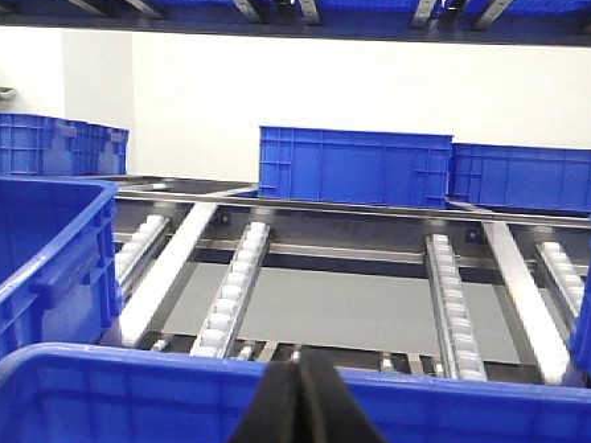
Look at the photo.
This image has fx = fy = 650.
The point at (x=315, y=181) sits five feet from the camera.
Between the point at (x=446, y=298) and the point at (x=373, y=431), the nearer to the camera turns out to be the point at (x=373, y=431).
From the camera, the point at (x=381, y=33) is more distant than the point at (x=127, y=266) by four feet.
The range from the camera to the point at (x=508, y=201) is six feet.
The camera is separated from the point at (x=160, y=23) by seven feet.
